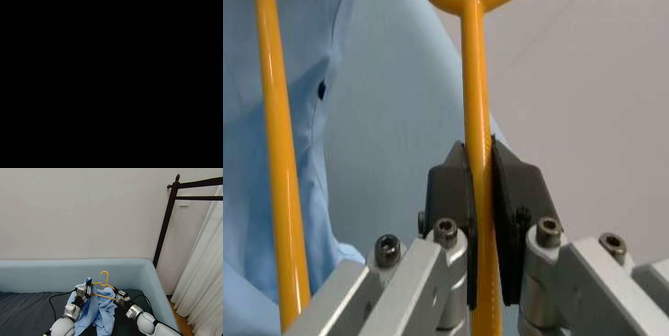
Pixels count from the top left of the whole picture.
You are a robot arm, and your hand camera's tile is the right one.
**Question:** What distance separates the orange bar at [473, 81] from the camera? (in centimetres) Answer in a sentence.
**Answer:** Along the camera's viewing axis, the orange bar at [473, 81] is 13.3 centimetres out.

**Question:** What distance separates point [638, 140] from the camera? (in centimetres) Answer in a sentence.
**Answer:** Along the camera's viewing axis, point [638, 140] is 50.6 centimetres out.

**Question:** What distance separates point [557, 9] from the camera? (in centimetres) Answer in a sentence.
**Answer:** Along the camera's viewing axis, point [557, 9] is 56.6 centimetres out.

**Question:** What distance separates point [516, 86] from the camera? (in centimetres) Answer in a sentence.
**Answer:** Along the camera's viewing axis, point [516, 86] is 59.0 centimetres out.

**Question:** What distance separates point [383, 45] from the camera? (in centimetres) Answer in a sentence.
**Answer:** Along the camera's viewing axis, point [383, 45] is 59.1 centimetres out.

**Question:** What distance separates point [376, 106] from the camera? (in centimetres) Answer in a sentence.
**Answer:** Along the camera's viewing axis, point [376, 106] is 58.2 centimetres out.

